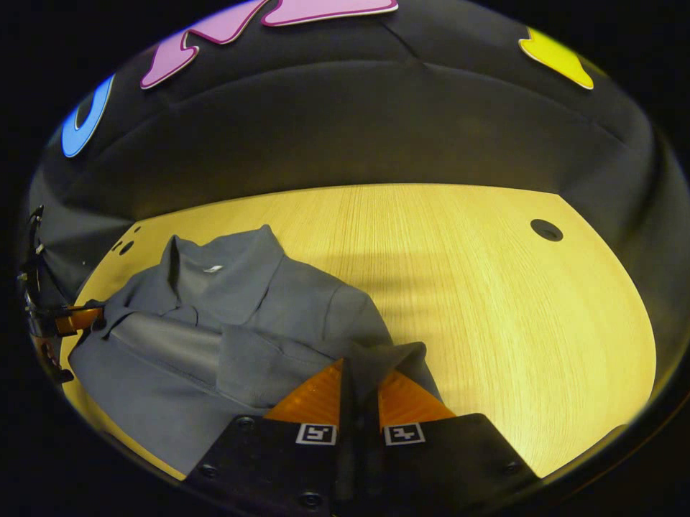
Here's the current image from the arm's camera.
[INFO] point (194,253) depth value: 0.262 meters
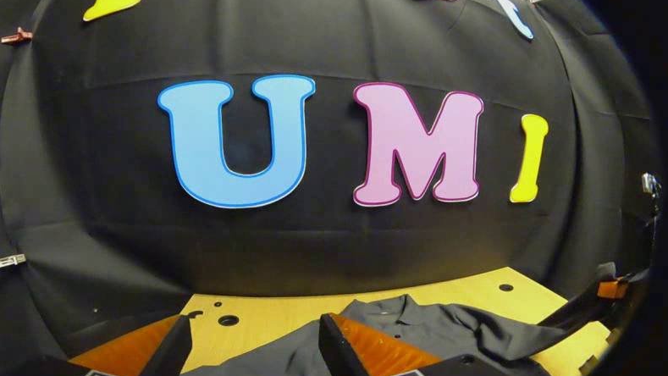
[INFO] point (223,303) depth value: 0.622 meters
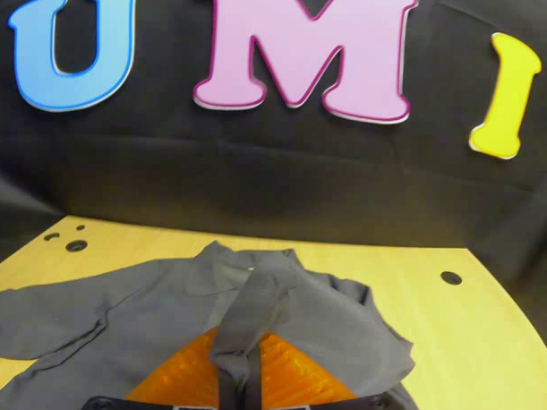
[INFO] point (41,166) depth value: 0.483 meters
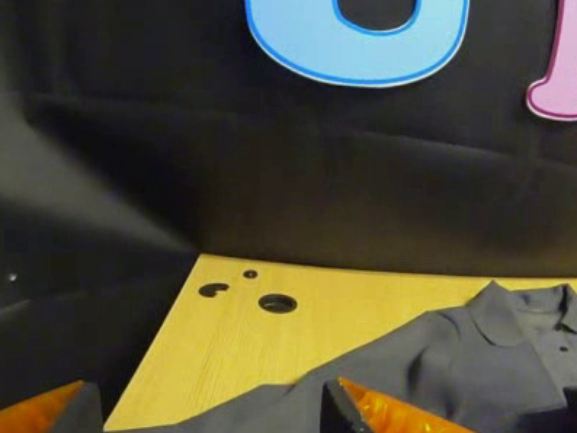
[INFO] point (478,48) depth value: 0.529 meters
